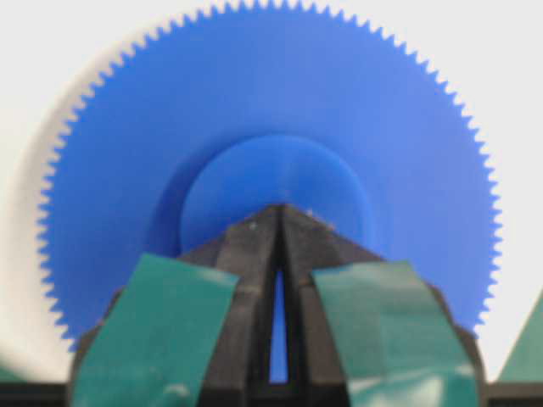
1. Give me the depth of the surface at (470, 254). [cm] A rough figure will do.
16 cm
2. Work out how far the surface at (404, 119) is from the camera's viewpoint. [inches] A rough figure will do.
6 in
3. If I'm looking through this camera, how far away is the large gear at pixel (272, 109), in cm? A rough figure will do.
16 cm
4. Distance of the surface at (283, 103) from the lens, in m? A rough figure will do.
0.16 m
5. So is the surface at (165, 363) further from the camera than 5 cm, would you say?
yes
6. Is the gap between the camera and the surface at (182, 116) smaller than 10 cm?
no
